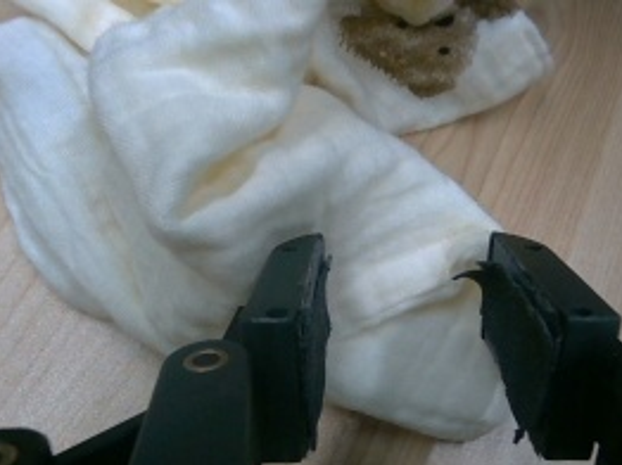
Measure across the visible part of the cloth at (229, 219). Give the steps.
Real size: about 10.3 cm
Opposite edges: (15, 219), (490, 219)
Size in pixels = 490 - 15 = 475 px
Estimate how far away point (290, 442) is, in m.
0.073
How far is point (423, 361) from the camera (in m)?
0.097
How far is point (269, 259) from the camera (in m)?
0.086
